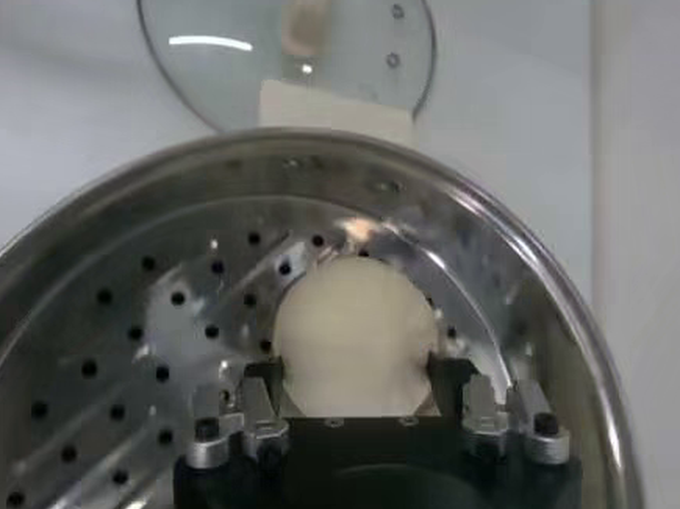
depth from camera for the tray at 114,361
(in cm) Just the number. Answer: 23.7
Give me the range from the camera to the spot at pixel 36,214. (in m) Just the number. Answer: 0.375
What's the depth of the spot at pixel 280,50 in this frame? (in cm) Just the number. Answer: 46.8
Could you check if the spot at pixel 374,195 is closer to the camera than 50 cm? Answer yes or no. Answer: yes
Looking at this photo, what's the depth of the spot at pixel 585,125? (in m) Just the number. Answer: 0.579
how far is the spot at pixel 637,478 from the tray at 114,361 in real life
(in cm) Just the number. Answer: 24.6
